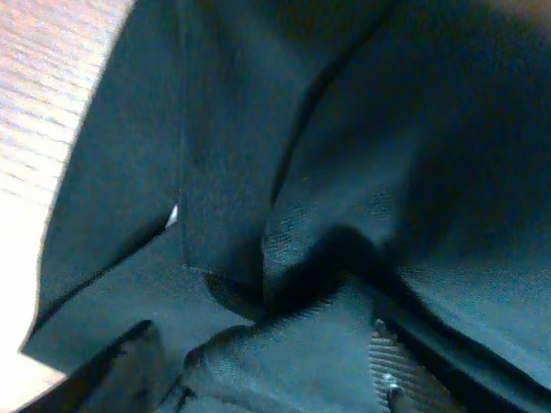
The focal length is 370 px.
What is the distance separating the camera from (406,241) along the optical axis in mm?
113

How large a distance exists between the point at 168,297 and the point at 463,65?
0.389 feet

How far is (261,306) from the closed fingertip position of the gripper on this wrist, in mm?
34

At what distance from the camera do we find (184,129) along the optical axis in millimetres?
110

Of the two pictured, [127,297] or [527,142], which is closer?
[527,142]

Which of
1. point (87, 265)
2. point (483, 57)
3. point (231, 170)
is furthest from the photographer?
point (87, 265)

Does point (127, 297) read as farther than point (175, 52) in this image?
Yes

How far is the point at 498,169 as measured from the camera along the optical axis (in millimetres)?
103

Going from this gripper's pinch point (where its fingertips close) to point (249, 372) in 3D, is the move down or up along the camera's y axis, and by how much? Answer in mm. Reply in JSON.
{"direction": "down", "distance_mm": 24}

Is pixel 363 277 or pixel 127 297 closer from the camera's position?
pixel 363 277

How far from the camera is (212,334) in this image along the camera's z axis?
14.0 centimetres

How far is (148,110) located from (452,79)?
84 millimetres

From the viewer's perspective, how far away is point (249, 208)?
4.67 inches

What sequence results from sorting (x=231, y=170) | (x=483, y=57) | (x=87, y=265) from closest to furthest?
(x=483, y=57), (x=231, y=170), (x=87, y=265)

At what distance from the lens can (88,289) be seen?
0.140 meters

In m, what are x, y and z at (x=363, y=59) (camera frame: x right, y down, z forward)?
(0.023, -0.038, 0.097)

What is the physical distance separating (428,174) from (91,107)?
0.104 metres

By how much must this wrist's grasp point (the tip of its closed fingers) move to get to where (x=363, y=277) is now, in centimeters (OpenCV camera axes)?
(3.1, -1.2, 2.2)

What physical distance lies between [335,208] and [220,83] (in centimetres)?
4.9

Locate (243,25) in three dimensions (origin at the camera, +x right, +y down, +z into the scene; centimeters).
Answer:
(-0.8, -4.7, 9.6)

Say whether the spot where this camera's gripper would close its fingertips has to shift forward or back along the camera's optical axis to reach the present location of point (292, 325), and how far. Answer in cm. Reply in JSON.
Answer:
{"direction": "forward", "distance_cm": 2.1}

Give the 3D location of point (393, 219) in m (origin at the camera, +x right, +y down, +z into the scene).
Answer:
(0.035, 0.004, 0.112)

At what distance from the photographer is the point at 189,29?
0.098 meters

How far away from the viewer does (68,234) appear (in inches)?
5.34

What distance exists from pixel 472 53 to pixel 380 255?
60mm

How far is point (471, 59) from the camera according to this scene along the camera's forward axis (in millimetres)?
93

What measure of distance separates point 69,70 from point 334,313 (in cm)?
10.8
